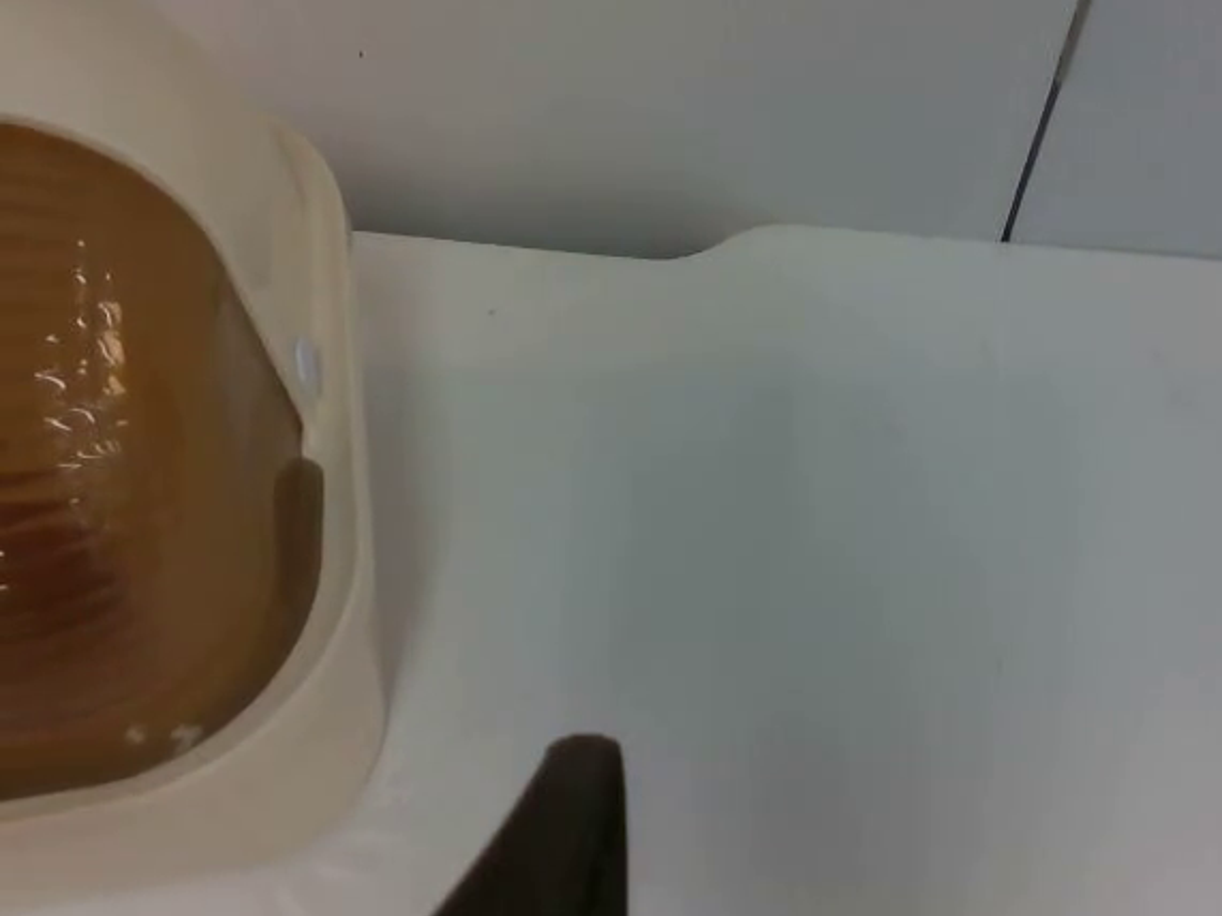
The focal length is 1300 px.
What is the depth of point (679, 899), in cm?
45.6
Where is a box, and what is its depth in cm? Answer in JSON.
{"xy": [324, 568], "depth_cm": 37.4}
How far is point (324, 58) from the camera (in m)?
0.561
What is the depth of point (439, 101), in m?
0.575
